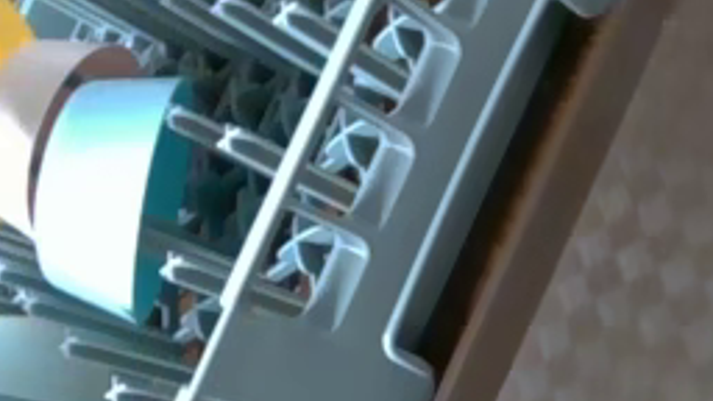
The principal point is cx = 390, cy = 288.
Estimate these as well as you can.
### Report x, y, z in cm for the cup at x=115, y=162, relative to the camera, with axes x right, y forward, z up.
(-11.5, 37.9, 5.2)

